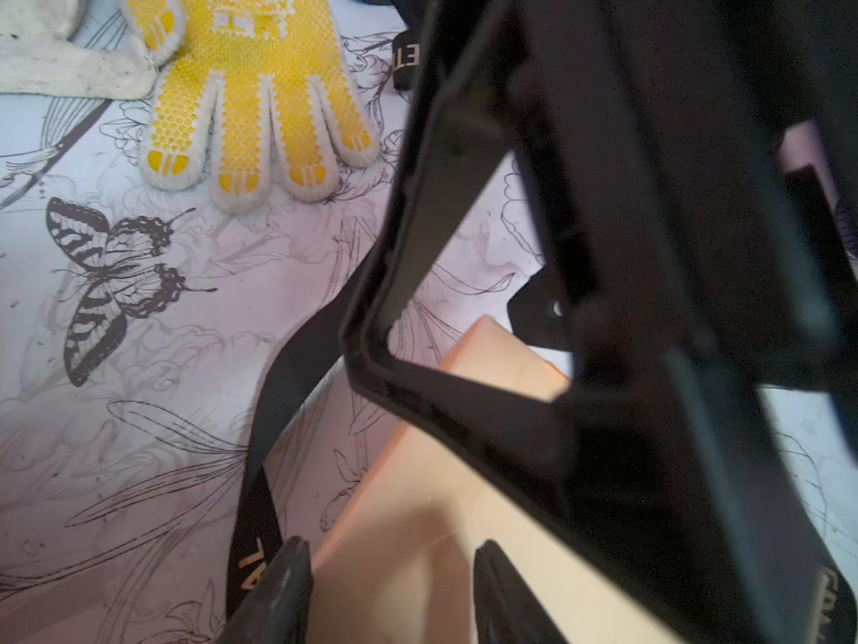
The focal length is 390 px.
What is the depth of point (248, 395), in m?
0.169
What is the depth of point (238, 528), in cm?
15.1
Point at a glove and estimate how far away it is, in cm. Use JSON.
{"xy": [256, 68], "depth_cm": 22.8}
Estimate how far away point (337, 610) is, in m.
0.087
